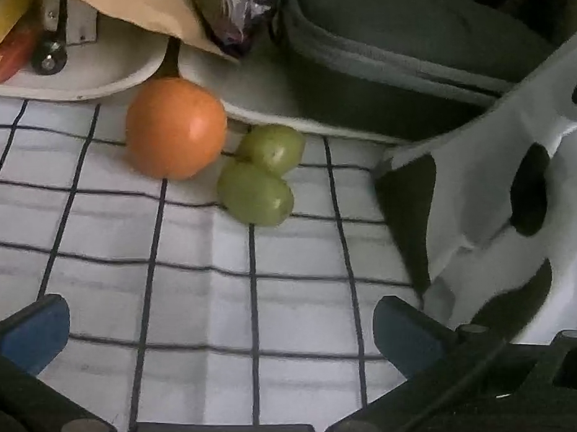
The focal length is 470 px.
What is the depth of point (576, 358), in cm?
6.4
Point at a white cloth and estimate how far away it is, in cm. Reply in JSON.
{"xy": [203, 313], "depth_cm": 19.2}
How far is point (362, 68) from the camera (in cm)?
22.9
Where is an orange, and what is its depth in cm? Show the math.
Location: (176, 129)
Opposite edges: (176, 78), (176, 179)
Apparent size = 179 − 78 = 101 px
Real size ≈ 5.0 cm
Distance = focal length × real size / apparent size = 470 × 5.0 / 101 = 23.3 cm
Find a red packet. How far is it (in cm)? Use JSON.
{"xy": [0, 62], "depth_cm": 28.7}
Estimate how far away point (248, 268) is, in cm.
21.1
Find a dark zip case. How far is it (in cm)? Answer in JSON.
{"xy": [403, 41], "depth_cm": 22.7}
